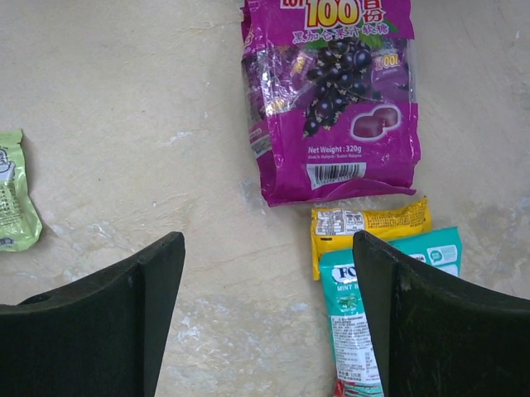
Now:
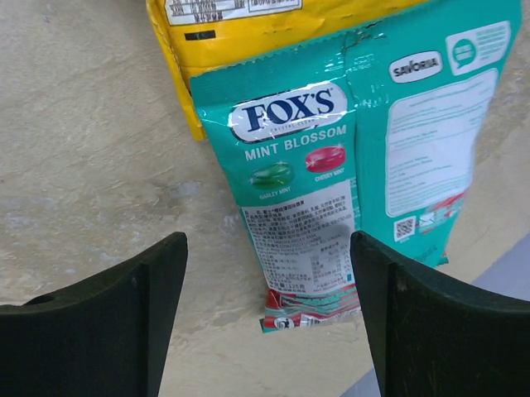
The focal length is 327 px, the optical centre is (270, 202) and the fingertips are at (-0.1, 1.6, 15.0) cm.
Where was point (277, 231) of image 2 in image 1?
[347, 332]
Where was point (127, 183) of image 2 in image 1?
[274, 298]
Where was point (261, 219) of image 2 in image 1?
[340, 324]
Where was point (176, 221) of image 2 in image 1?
[291, 324]
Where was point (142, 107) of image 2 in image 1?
[290, 263]
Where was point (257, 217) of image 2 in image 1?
[338, 322]
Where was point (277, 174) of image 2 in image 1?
[350, 300]
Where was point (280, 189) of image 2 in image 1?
[351, 308]
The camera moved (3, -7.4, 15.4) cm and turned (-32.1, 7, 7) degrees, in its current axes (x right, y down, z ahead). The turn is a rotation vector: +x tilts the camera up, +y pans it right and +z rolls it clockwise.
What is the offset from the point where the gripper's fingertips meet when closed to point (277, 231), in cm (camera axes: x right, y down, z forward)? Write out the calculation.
Same point in image 1: (347, 332)
Lens distortion: small
With the camera's turn undone = (347, 332) rotated by (32.1, -7, -7) degrees = (305, 134)
Disparity in y = 134 - 231 = -97 px
Pixels from centre = 134 - 202 = -68 px
Depth = (focal length · move down - pixels from centre · move ahead) / disparity = (327 · (-7.4) - (-68) · 15.4) / (-97) = (-2419.8 - (-1047.2)) / (-97) = -1372.6 / (-97) = 14.2 cm
Right of the camera = (x - centre x) · depth / focal length = (277 - 270) · 14.2 / 327 = 0.3 cm
Down from the camera = (y - centre y) · depth / focal length = (231 - 202) · 14.2 / 327 = 1.3 cm
From the fingertips = (right, down, depth) - fingertips = (0.3, 1.3, 14.2) - (-0.1, 1.6, 15.0) = (0.4, -0.3, -0.8) cm
Is that point where the fingertips would close? yes
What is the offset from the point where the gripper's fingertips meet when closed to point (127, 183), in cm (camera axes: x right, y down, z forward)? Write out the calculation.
Same point in image 1: (274, 298)
Lens distortion: small
With the camera's turn undone = (274, 298) rotated by (32.1, -7, -7) degrees = (233, 111)
Disparity in x = 233 - 127 = 106 px
Pixels from centre = 233 - 270 = -37 px
Depth = (focal length · move right - pixels from centre · move ahead) / disparity = (327 · 3 - (-37) · 15.4) / 106 = (981 - (-569.8)) / 106 = 1550.8 / 106 = 14.6 cm
Right of the camera = (x - centre x) · depth / focal length = (127 - 270) · 14.6 / 327 = -6.4 cm
Down from the camera = (y - centre y) · depth / focal length = (183 - 202) · 14.6 / 327 = -0.8 cm
From the fingertips = (right, down, depth) - fingertips = (-6.4, -0.8, 14.6) - (-0.1, 1.6, 15.0) = (-6.3, -2.4, -0.4) cm
Is that point where the fingertips would close? no
